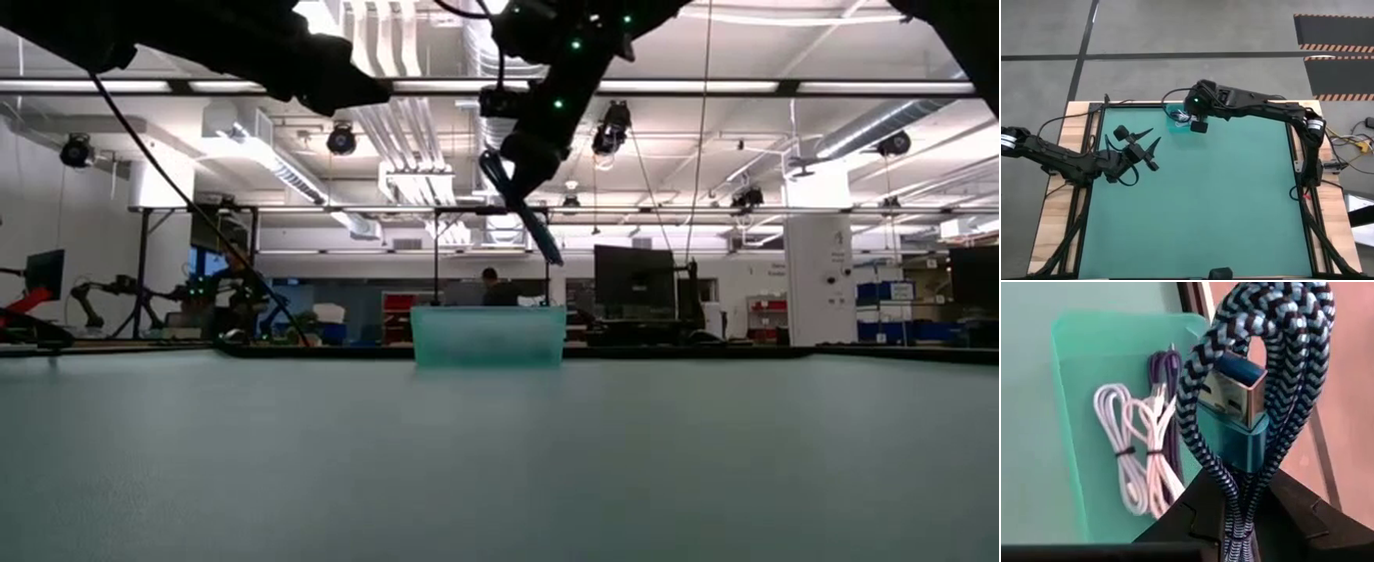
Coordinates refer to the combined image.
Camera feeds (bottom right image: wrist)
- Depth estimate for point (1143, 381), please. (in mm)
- 305 millimeters.
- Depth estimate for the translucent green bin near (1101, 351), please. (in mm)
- 289 millimeters.
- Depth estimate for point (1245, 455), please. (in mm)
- 78 millimeters.
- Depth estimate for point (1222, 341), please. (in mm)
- 64 millimeters.
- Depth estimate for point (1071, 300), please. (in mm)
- 288 millimeters.
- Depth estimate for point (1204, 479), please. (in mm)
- 88 millimeters.
